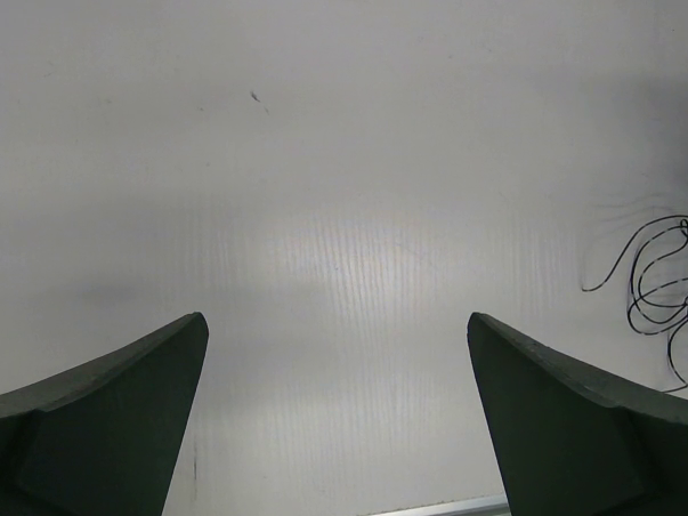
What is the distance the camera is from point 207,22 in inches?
10.60

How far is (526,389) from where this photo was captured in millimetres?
101

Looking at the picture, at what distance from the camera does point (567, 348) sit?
321 millimetres

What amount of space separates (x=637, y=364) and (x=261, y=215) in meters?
0.301

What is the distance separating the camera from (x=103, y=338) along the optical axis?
0.253m

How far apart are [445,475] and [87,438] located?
0.277 meters

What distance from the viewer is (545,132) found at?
0.318 m

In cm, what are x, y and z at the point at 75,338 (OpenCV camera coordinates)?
(-15.6, 4.7, 24.9)

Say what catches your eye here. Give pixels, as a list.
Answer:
- cables [663, 300]

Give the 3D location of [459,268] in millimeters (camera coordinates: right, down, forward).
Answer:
(76, 8, 302)

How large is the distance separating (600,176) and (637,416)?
311mm

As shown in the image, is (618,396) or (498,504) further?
(498,504)

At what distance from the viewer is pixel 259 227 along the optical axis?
27.4 cm

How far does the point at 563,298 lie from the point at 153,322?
0.279m

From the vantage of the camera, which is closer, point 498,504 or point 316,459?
point 316,459

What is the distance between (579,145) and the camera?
0.324m

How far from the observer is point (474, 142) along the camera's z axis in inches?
12.04
